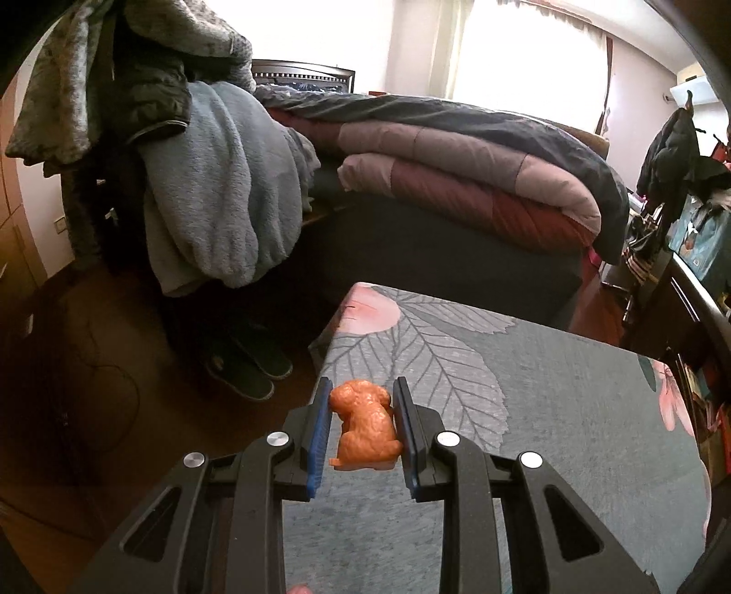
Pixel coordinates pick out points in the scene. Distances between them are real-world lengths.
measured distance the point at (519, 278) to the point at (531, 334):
23.8 centimeters
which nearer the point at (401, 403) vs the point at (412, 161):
the point at (401, 403)
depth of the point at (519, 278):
47.0 centimeters
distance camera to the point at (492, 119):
40.0 centimeters
